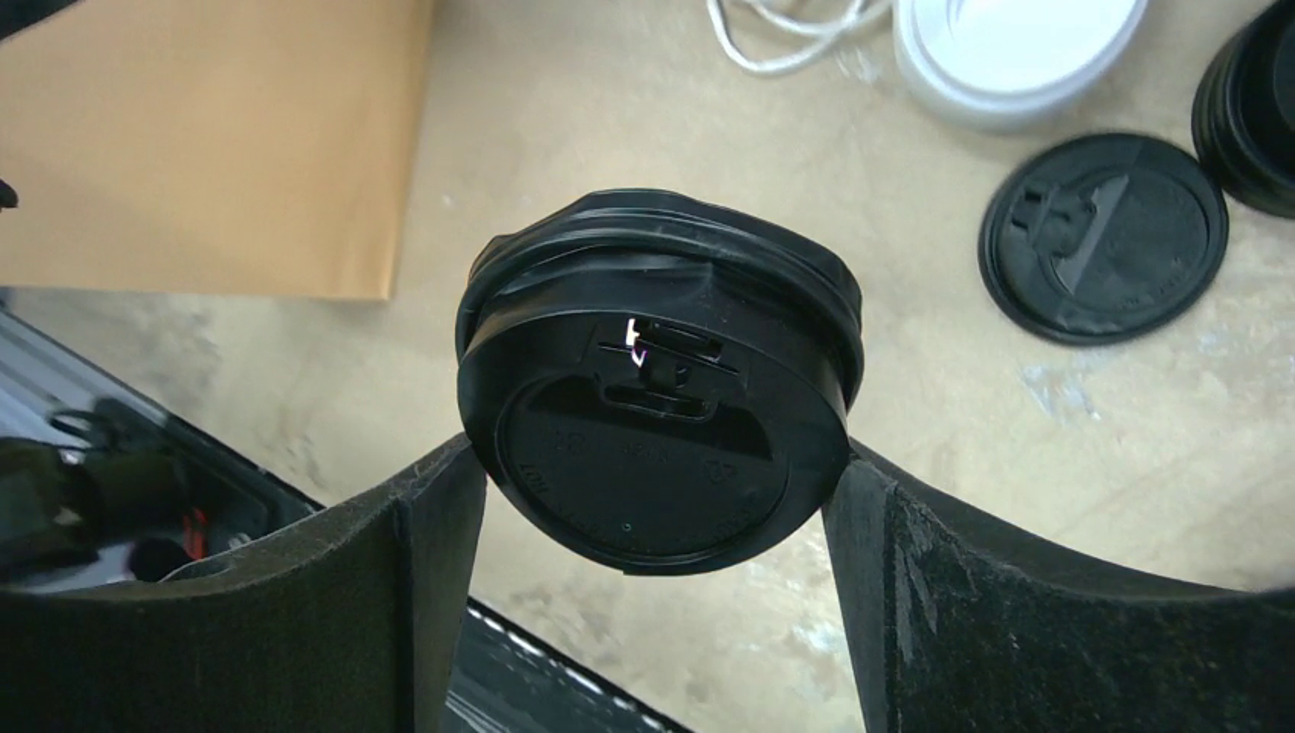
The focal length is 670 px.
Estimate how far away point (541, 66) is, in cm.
37.0
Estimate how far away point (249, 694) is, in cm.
6.3
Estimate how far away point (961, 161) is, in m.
0.30
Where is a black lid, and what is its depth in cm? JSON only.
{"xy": [1103, 232], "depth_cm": 27.0}
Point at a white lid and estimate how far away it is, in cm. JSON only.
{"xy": [1001, 57], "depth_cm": 25.4}
